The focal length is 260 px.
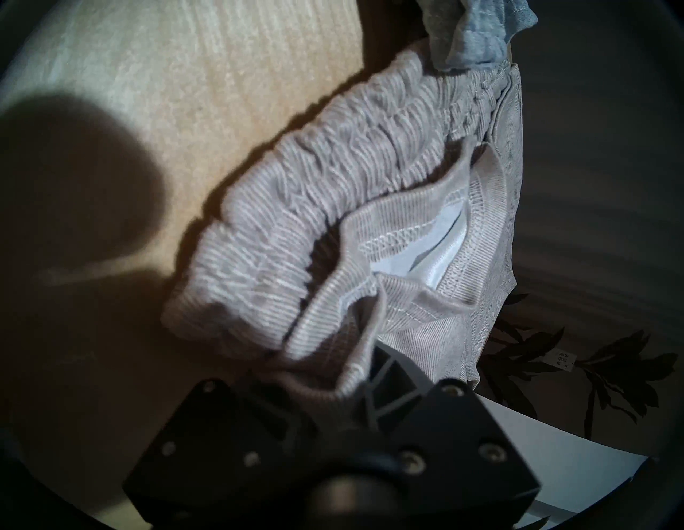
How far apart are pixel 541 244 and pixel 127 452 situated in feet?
4.042

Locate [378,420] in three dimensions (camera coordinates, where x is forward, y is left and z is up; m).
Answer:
(0.065, -0.011, -0.041)

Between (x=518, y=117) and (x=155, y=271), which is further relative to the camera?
(x=518, y=117)

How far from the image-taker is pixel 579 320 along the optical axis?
1.027 m

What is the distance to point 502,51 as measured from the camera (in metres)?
0.081

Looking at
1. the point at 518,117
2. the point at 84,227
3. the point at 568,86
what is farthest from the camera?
the point at 568,86

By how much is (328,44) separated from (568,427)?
1386mm

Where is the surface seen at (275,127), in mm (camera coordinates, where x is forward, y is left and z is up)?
(76, 19, 41)

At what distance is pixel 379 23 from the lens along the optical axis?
93 millimetres

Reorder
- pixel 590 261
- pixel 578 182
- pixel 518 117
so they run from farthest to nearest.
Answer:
pixel 590 261
pixel 578 182
pixel 518 117

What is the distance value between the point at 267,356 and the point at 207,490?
0.046 m

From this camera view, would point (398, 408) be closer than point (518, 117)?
Yes

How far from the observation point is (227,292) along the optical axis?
0.073m

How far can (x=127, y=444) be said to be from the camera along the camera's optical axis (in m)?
0.062

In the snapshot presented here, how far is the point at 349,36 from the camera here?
0.280 ft

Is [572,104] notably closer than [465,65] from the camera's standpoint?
No

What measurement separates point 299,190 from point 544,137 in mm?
953

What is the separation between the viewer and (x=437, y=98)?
0.341 feet

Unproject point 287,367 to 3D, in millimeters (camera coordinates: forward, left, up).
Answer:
(87, 17, -35)

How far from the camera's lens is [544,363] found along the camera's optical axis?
0.948m

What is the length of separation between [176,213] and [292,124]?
0.149 feet

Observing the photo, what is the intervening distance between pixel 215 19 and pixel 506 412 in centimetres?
94.9

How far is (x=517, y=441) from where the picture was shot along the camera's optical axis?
0.601 meters
